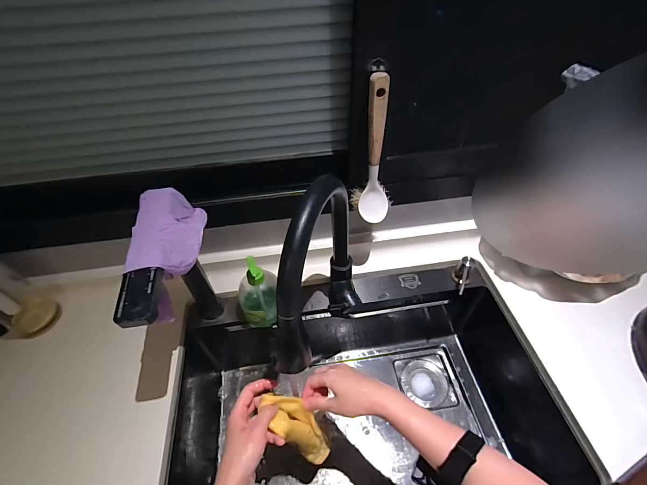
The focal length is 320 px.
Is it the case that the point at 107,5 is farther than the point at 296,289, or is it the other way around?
the point at 107,5

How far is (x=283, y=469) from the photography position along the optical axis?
669mm

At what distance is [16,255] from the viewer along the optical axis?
0.628 metres

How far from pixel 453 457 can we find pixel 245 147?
576 millimetres

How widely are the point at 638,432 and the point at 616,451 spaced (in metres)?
0.061

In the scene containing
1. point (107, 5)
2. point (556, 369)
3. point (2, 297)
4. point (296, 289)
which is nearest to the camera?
point (296, 289)

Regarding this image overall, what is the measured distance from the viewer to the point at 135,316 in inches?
13.81

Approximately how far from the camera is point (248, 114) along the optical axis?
0.586 meters

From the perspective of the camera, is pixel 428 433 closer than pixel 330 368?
Yes

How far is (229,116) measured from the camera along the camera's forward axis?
1.930 ft

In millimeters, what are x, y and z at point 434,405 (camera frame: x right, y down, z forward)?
(270, 397, 782)

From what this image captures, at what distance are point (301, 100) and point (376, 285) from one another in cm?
40.9

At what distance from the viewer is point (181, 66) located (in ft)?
1.720

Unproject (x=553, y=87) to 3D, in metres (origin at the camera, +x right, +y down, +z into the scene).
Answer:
(0.350, -0.236, 0.490)

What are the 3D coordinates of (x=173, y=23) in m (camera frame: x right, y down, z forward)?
(-0.226, -0.329, 0.484)

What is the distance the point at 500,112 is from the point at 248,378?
0.795 meters

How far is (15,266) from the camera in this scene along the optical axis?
0.625 meters

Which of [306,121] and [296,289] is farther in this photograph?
[306,121]

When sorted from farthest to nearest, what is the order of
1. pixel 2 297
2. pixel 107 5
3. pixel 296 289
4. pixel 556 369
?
1. pixel 556 369
2. pixel 2 297
3. pixel 107 5
4. pixel 296 289

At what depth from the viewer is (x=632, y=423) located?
0.569 meters

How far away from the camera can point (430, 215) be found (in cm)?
84.0

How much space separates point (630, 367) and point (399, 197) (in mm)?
528

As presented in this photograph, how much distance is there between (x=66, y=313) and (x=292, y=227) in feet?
2.012
